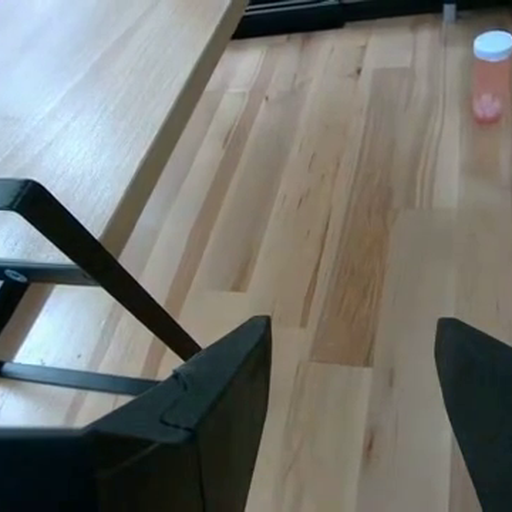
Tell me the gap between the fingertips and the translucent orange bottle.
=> 0.281 m.
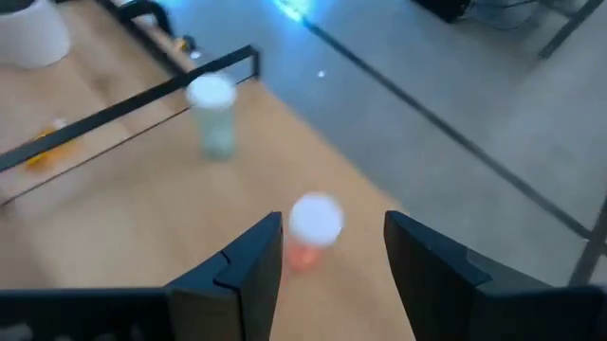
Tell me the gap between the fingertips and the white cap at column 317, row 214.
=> 0.044 m.
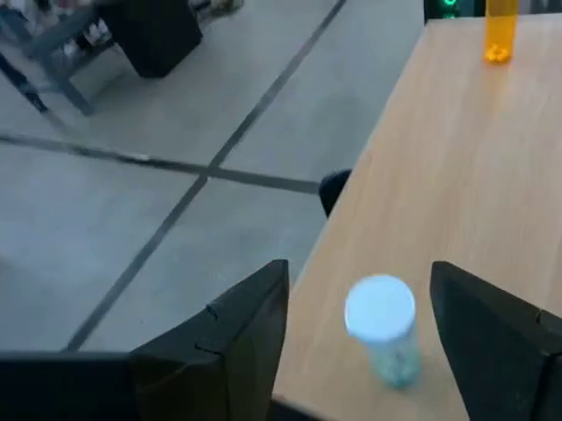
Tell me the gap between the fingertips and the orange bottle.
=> 0.284 m.
